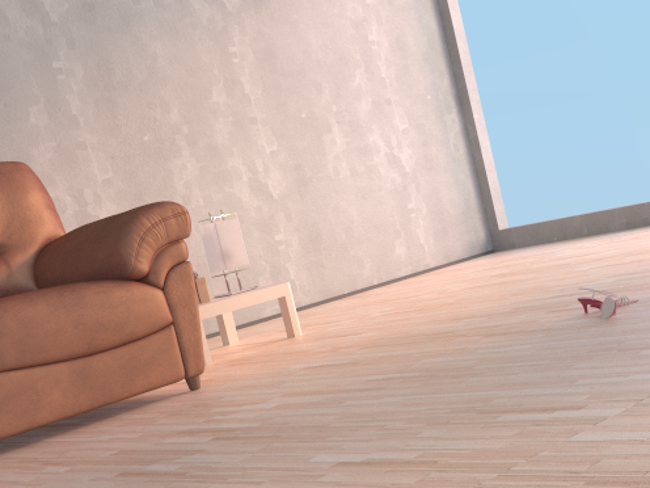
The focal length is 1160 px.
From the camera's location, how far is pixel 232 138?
643cm

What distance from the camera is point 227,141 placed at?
21.0 ft

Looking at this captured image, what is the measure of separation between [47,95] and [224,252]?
1324 millimetres

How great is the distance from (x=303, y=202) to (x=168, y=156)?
88 cm

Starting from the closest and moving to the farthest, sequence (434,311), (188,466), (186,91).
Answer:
(188,466), (434,311), (186,91)

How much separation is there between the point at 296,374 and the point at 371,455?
1542 mm

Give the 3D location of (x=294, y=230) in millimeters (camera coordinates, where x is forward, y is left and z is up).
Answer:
(6606, 169, 75)

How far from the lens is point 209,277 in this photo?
621cm

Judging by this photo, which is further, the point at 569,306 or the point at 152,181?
the point at 152,181

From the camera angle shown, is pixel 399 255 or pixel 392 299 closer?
pixel 392 299

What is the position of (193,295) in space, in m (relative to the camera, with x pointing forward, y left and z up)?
(4.06, 0.45, -0.18)

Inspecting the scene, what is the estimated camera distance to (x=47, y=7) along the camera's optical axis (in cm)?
585

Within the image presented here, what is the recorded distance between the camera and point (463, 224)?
24.5ft

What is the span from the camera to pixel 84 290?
12.5 ft

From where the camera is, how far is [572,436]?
6.61ft

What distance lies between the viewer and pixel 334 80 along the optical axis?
22.8 ft

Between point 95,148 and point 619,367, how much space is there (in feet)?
12.7

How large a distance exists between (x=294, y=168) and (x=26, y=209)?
2370 millimetres

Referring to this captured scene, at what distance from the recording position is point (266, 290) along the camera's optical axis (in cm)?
503

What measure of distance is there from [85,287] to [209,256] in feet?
4.57

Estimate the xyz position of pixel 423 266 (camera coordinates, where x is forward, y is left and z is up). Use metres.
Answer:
(7.21, -0.61, -0.14)

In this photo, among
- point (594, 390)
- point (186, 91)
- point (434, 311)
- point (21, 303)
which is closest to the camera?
point (594, 390)

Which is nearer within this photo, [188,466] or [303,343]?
[188,466]
